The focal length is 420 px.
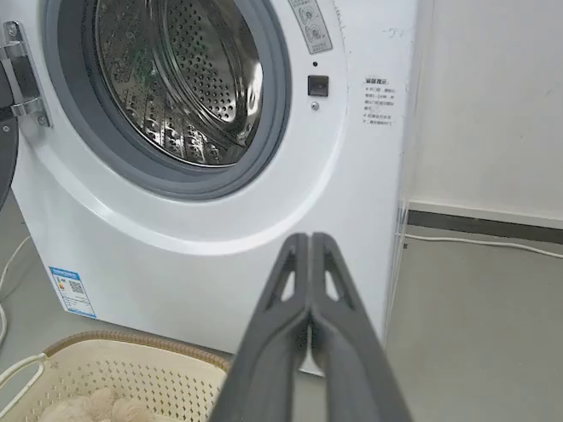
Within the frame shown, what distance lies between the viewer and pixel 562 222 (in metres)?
0.915

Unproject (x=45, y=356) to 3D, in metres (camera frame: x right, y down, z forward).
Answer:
(-0.314, 0.194, 0.563)

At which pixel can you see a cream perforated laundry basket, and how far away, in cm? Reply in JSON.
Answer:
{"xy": [140, 362], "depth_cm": 59.6}

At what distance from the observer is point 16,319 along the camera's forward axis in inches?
33.25

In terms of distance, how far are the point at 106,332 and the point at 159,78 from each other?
43.2 centimetres

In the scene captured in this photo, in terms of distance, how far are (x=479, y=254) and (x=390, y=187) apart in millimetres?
614

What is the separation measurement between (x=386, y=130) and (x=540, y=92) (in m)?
0.587

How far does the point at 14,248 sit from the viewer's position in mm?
1083

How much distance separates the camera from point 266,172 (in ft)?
1.706

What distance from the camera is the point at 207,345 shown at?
0.711 m

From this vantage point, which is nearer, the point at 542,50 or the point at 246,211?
the point at 246,211

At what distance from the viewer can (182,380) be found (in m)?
0.582

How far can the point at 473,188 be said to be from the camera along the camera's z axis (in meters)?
0.955

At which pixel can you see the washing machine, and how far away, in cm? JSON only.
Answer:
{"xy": [200, 259], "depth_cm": 60.7}

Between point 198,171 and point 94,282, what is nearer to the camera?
point 198,171

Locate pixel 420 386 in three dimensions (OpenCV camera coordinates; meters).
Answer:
(0.223, 0.283, 0.660)

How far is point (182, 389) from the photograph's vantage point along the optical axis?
0.587m

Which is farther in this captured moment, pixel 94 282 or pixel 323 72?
pixel 94 282

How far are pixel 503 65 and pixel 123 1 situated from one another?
2.275ft
